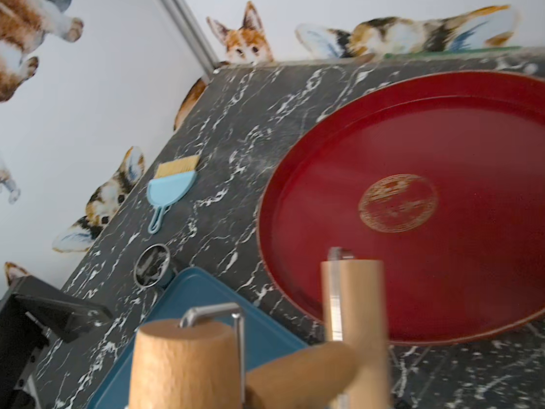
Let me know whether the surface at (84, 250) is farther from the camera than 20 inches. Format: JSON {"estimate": true}
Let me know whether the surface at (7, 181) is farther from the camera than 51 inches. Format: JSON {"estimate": false}
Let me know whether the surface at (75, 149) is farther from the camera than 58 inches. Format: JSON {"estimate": false}
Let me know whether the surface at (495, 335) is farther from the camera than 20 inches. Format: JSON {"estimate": false}
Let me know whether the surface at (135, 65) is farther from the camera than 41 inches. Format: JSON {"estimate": false}
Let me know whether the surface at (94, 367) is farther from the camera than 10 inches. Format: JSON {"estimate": true}
